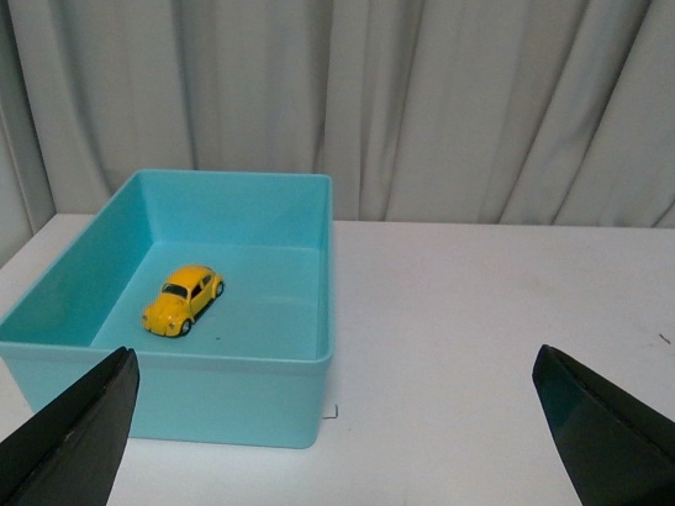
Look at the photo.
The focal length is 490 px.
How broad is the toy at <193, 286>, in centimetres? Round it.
Roughly 5 centimetres.
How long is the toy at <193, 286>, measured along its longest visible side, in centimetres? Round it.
It comes to about 8 centimetres.
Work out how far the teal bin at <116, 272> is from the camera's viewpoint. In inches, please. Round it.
Close to 20 inches.
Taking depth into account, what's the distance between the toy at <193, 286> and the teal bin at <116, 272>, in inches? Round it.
Somewhere around 4 inches.
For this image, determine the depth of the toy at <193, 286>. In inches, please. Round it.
The toy at <193, 286> sits about 19 inches away.
